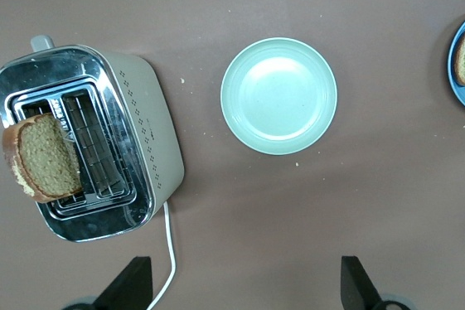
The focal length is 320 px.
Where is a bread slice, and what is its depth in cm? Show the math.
Location: (43, 162)
Edges: (25, 120), (60, 197)
Apparent size = sqrt((60 - 25)**2 + (197 - 120)**2) = 85 px
Physical size ~ 10.0 cm
Depth = focal length * physical size / apparent size = 320 * 10.0 / 85 = 37.6 cm
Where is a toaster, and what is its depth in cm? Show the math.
Location: (104, 96)
Edges: (59, 47), (130, 230)
Apparent size = sqrt((130 - 59)**2 + (230 - 47)**2) = 196 px
Physical size ~ 24.3 cm
Depth = focal length * physical size / apparent size = 320 * 24.3 / 196 = 39.7 cm
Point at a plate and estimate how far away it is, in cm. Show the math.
Location: (278, 88)
Edges: (237, 137), (320, 54)
Apparent size = sqrt((320 - 237)**2 + (137 - 54)**2) = 117 px
Physical size ~ 19.8 cm
Depth = focal length * physical size / apparent size = 320 * 19.8 / 117 = 54.2 cm
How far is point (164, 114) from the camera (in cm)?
53.3
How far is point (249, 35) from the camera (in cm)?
55.0
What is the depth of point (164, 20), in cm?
54.4
